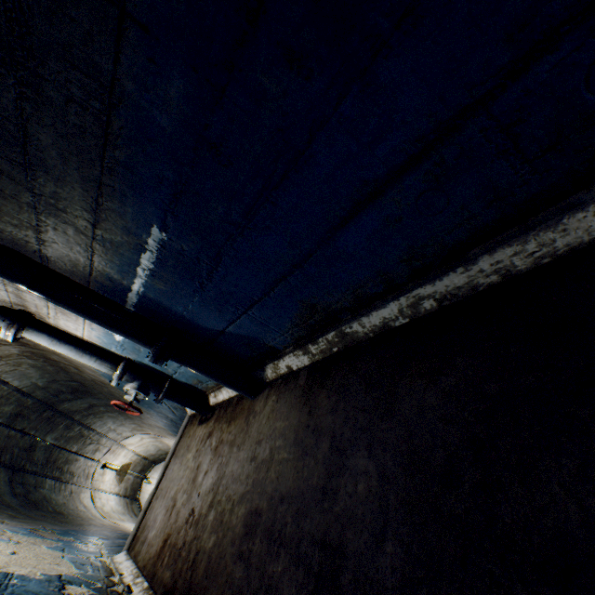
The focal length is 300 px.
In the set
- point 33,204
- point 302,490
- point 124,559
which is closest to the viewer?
point 302,490

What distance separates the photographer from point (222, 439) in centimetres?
280

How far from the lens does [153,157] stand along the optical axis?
1.25 metres

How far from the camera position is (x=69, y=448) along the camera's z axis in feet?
17.5

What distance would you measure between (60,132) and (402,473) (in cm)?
197

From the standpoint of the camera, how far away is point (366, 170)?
42.1 inches

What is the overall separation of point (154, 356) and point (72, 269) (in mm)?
845

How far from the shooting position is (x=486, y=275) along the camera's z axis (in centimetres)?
120

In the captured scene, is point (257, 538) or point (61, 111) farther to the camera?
point (257, 538)

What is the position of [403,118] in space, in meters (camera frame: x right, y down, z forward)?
(0.33, -0.55, 0.92)

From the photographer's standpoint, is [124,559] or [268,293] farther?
[124,559]

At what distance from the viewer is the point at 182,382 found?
11.4 ft

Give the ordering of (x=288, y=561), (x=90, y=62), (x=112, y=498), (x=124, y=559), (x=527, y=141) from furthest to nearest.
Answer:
(x=112, y=498), (x=124, y=559), (x=288, y=561), (x=90, y=62), (x=527, y=141)

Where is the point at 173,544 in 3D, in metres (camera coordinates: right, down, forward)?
(-1.02, 2.04, 2.45)

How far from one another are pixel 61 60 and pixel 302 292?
1332 millimetres

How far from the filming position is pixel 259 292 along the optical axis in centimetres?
178

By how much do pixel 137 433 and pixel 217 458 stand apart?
5200 millimetres

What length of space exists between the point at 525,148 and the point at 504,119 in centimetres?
12

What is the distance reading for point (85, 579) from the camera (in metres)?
2.35

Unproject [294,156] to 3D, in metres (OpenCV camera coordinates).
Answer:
(-0.01, -0.52, 1.10)

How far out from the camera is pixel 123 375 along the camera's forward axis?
10.6ft

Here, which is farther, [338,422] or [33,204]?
[33,204]

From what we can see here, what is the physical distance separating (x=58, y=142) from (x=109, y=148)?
10.3 inches
